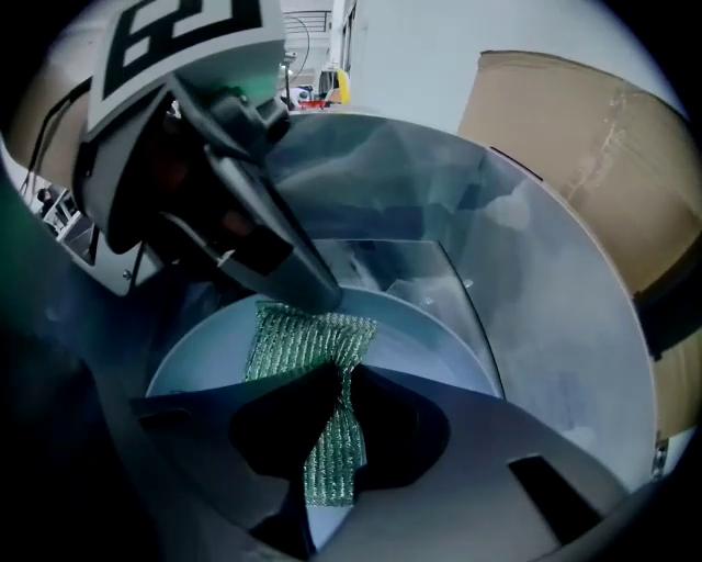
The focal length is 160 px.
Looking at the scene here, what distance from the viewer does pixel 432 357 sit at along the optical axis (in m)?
0.112

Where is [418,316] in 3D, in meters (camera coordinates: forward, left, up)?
(0.111, -0.049, -0.026)

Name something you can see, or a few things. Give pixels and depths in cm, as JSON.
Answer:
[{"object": "scrubber", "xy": [312, 341], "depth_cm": 11.3}, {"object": "plate", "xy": [428, 346], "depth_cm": 11.2}]

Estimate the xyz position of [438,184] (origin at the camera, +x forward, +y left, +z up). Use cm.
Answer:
(14.1, -8.9, 9.5)

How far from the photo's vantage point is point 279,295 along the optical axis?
72 mm

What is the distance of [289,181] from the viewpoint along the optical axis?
0.401 feet

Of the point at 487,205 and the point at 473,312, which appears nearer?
the point at 487,205

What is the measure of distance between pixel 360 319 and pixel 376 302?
20 mm

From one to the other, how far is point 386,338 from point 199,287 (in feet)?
0.588

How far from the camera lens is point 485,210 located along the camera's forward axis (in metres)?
0.126

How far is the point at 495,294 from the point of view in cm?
12.6

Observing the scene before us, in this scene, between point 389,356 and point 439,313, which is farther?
point 439,313

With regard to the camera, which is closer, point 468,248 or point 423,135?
point 423,135

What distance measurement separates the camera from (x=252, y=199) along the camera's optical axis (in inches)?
1.88

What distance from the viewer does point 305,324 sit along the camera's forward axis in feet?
0.385

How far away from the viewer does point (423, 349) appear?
4.43 inches

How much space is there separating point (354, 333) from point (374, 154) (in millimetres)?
140

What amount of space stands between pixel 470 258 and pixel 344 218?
141 mm
